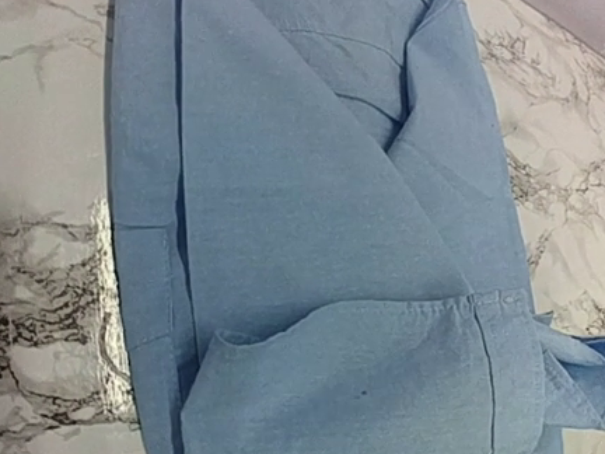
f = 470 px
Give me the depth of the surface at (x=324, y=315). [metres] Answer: 0.197m.
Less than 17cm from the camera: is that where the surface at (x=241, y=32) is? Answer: No.
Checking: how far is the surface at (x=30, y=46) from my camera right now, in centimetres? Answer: 18.9cm.
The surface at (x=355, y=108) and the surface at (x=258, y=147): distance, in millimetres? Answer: 76mm.
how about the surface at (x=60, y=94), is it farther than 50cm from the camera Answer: No.
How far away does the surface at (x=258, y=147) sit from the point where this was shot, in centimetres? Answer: 20.7cm.
